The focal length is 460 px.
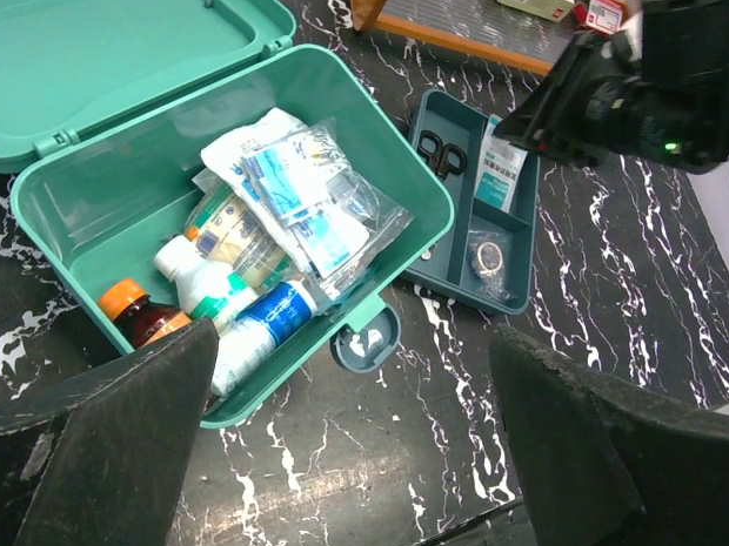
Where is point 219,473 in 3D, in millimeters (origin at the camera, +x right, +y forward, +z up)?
(-101, 317, -140)

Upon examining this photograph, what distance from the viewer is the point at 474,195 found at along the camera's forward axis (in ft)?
1.593

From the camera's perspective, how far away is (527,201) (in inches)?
19.90

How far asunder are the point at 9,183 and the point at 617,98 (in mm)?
446

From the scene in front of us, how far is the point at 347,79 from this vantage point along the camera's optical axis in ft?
1.019

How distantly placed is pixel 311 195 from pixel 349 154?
58mm

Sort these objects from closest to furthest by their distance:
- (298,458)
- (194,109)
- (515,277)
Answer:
(194,109) < (298,458) < (515,277)

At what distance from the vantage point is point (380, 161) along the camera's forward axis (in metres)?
0.334

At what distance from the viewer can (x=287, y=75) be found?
31.8 cm

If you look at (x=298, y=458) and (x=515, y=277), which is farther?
(x=515, y=277)

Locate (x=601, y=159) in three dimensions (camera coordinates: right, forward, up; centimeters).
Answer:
(21.4, 41.7, 10.3)

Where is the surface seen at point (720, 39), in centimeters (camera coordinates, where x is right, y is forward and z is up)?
(20.8, 27.1, 13.7)

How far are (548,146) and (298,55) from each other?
22.7 cm

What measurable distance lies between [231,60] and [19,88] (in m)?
0.119

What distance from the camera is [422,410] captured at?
1.307 ft

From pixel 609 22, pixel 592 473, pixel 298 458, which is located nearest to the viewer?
pixel 592 473

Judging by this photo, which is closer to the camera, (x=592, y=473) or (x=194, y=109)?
(x=592, y=473)

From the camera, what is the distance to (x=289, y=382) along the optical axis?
35.6 cm

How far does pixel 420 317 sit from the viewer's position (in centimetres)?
42.5

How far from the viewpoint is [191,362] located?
0.420 ft

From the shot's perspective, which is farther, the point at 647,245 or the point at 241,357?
the point at 647,245

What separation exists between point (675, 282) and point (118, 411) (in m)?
0.695

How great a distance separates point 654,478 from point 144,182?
1.020ft
